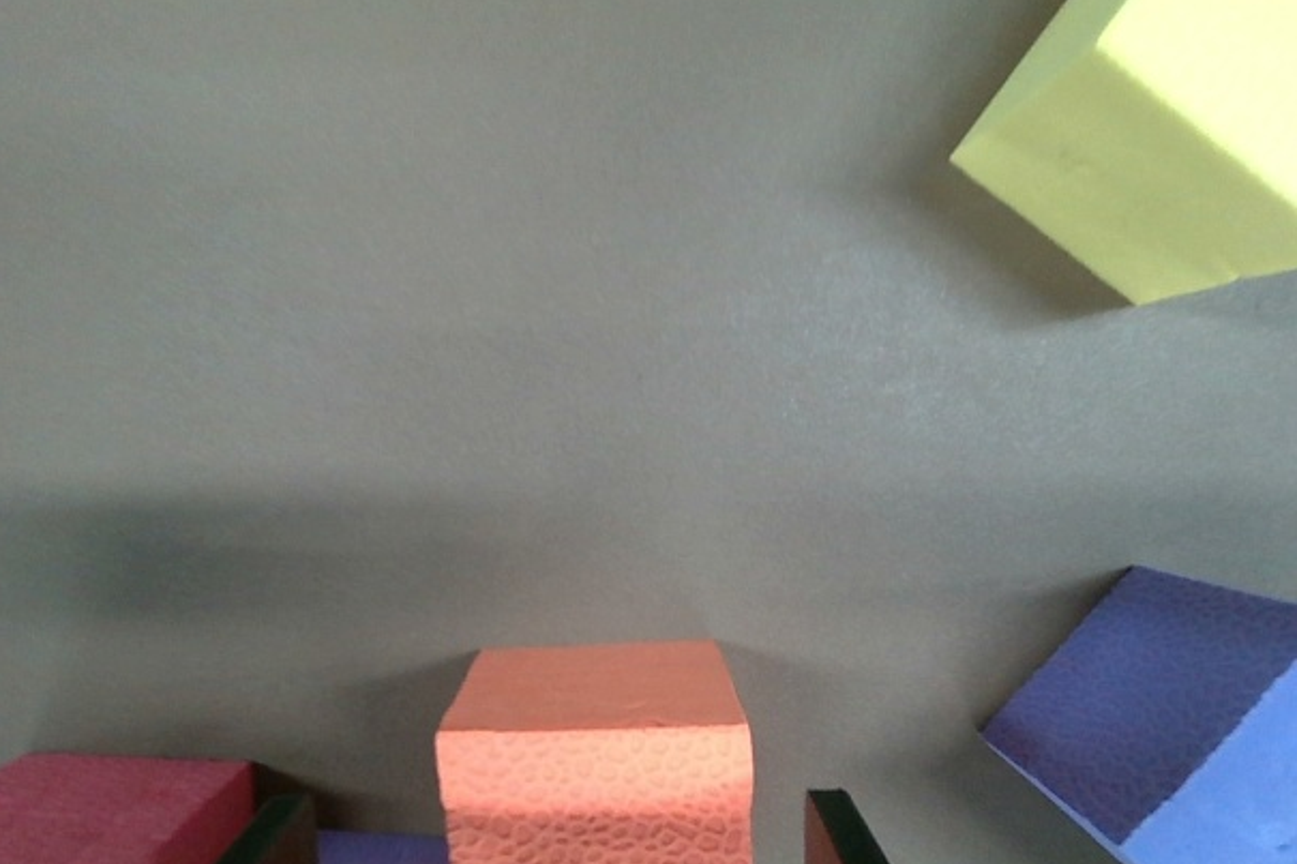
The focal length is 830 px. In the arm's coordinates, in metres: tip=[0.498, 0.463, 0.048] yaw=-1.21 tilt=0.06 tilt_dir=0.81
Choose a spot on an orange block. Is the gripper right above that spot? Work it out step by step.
Orange block: at (594, 835)
Where the gripper would land: (561, 807)
Gap right in the picture: about 0.008 m
Gap up in the picture: about 0.000 m
Picture right, in the arm's axes = (cos(yaw), sin(yaw)) = (cos(-1.21), sin(-1.21)) = (0.353, -0.936)
Picture up, in the arm's axes = (-sin(yaw), cos(yaw)) = (0.936, 0.353)
Move = gap right * picture right + gap up * picture up = 0.008 * (0.353, -0.936) + 0.000 * (0.936, 0.353) = (0.003, -0.007) m
New position = tip + move = (0.498, 0.463) + (0.003, -0.007) = (0.501, 0.456) m
Distance to move = sqrt(0.003^2 + (-0.007)^2) = 0.008 m
Lined up (within 0.02 m)? 0.008 < 0.02, so yes
